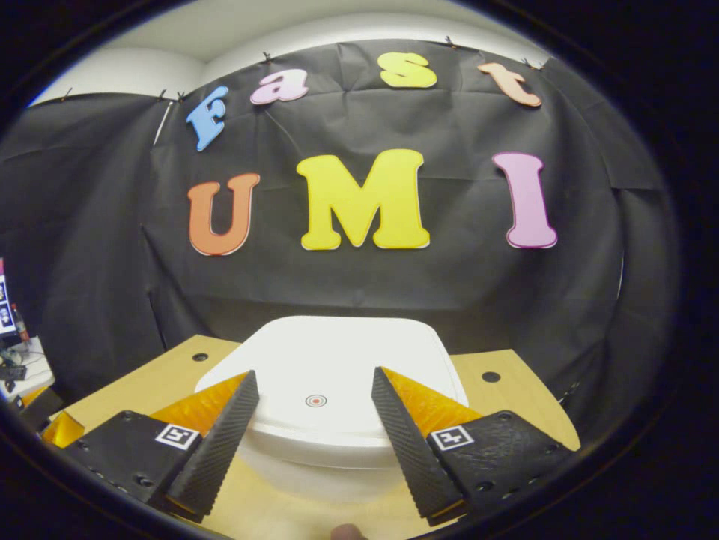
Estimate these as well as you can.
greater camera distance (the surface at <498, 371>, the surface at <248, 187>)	surface at <248, 187>
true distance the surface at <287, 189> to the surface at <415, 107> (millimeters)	494
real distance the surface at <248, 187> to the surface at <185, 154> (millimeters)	455
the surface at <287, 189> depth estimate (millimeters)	644
